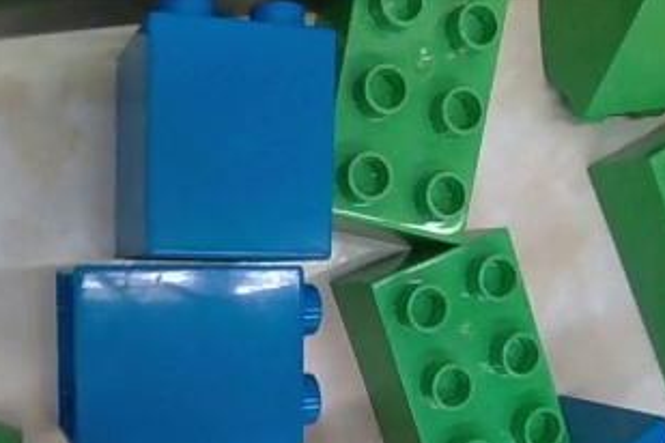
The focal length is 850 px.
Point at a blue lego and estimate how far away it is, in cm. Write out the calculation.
Pixel: (224, 97)
Opposite edges: (224, 260), (228, 19)
Span in the image = sqrt((228 - 224)^2 + (260 - 19)^2) = 241 px
Real span ≈ 3.8 cm
Distance from the camera = focal length * real span / span in the image = 850 * 3.8 / 241 = 13.4 cm
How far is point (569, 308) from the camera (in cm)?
19.3
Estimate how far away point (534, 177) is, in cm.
18.8
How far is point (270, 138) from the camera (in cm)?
13.8
